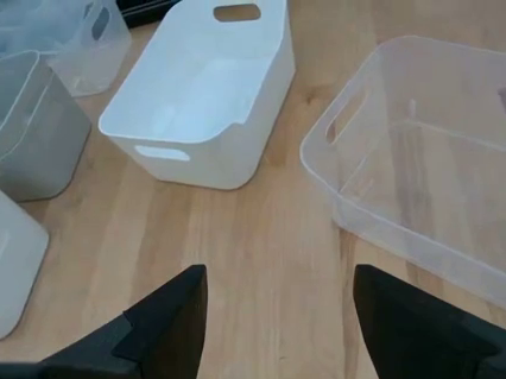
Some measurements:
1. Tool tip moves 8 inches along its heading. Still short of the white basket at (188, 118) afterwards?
yes
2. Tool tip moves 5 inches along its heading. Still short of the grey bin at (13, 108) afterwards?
yes
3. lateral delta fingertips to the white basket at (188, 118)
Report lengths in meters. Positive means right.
-0.077
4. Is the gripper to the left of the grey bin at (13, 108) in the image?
no
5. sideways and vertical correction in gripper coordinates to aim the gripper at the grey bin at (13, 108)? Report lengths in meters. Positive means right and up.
[-0.239, 0.029]
